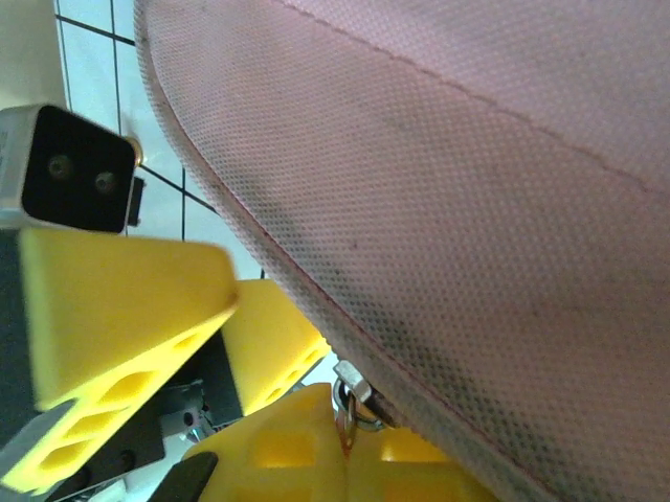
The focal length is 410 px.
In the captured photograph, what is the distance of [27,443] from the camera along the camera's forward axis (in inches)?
2.77

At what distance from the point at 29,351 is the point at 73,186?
10.8cm

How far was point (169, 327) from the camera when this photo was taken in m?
0.079

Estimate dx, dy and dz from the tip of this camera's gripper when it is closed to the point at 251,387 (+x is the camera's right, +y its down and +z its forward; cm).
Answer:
(-3.5, 1.7, 6.9)

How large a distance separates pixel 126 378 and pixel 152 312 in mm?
17

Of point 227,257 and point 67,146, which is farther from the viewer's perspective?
point 67,146

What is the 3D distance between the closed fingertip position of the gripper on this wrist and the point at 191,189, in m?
0.282

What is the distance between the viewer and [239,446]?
65 mm

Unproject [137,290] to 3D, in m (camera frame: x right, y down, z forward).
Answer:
(-0.038, 0.007, 0.079)

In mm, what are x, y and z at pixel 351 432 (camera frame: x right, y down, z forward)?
(3, 29, 68)

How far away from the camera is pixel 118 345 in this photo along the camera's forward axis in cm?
7.4

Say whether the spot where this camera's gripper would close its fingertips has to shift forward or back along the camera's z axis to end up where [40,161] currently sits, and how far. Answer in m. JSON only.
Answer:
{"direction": "forward", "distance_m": 0.051}

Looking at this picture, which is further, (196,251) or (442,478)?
(196,251)

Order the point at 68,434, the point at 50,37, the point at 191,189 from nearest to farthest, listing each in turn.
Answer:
the point at 68,434
the point at 191,189
the point at 50,37

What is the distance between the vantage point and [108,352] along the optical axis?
72 millimetres

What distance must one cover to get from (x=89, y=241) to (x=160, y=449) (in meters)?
0.104

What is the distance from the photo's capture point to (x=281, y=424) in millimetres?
72

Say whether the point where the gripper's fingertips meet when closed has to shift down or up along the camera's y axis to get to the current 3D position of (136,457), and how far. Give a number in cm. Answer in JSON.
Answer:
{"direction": "down", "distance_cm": 3.4}

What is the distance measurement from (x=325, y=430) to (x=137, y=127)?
1.192ft

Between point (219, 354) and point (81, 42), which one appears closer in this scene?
point (219, 354)

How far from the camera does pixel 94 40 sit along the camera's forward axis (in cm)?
36.0

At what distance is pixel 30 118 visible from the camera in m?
0.143

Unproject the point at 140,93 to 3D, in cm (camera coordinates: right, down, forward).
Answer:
(-16.1, -13.4, 34.0)

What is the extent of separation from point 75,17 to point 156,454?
1.310 feet

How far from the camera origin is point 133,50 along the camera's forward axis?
1.082ft

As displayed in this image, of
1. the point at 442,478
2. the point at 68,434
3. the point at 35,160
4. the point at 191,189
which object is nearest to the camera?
the point at 442,478

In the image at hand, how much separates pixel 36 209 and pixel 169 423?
9.4cm
